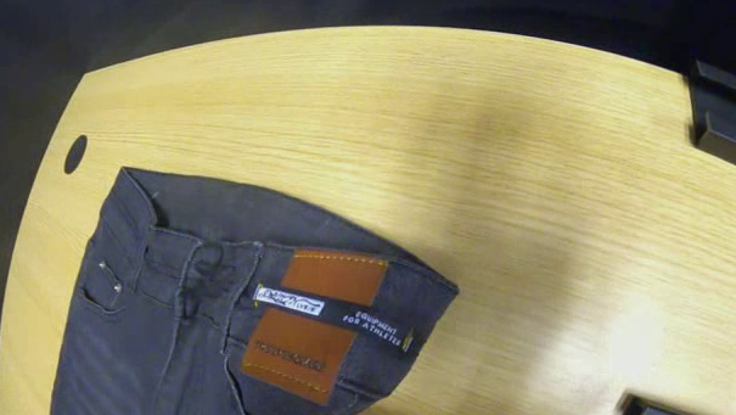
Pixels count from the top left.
Distance of the wooden tabletop located at <495, 145> from the lens?
Options: 17.6 cm | 33.4 cm
17.6 cm
Need to know if the spot at <245, 323> is further from the camera than the spot at <460, 403>.
Options: No | Yes
Yes
Say which is nearer to the lens: the spot at <625, 330> or the dark grey jeans located at <179, 352>.
Options: the dark grey jeans located at <179, 352> | the spot at <625, 330>
the spot at <625, 330>
